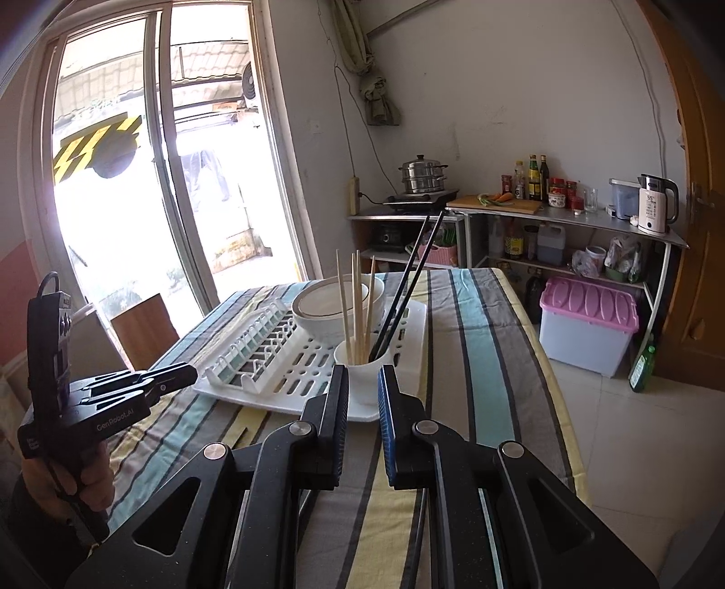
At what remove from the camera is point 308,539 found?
187mm

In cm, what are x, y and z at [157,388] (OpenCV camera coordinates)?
(-16.3, 6.8, 17.4)

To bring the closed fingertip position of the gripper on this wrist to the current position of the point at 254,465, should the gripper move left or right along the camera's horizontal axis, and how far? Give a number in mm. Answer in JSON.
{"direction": "left", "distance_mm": 30}

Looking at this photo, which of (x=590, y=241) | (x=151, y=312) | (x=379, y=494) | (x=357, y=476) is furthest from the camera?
(x=590, y=241)

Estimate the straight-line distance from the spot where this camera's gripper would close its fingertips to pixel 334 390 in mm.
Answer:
31

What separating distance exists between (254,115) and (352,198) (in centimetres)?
200.3

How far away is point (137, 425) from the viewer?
1.082 feet

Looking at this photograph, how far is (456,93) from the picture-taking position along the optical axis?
1270 mm

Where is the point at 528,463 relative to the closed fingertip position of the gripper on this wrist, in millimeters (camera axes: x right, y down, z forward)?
(45, 8, -71)

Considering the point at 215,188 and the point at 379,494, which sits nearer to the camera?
the point at 379,494

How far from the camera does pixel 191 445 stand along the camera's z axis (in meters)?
0.300

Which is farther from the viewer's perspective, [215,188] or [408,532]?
[215,188]

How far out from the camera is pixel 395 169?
1.798m

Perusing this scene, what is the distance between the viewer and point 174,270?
3.810 ft

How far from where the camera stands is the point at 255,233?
2.745 meters

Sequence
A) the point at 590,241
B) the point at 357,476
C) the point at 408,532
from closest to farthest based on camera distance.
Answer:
1. the point at 408,532
2. the point at 357,476
3. the point at 590,241

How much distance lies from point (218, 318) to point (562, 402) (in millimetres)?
732

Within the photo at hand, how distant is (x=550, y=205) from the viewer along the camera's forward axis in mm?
1119

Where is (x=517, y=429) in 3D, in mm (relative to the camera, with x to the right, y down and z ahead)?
(175, 139, 253)

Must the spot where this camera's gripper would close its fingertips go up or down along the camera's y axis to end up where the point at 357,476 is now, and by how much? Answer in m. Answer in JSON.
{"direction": "down", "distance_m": 0.141}

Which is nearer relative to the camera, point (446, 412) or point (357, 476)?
point (357, 476)

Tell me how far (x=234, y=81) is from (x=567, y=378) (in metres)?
3.950

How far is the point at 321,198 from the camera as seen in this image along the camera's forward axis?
1514 mm

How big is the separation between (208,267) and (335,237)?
767mm

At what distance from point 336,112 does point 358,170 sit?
0.411m

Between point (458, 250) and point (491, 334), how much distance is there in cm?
99.9

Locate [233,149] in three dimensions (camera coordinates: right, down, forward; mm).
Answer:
(-1410, -1725, 2529)
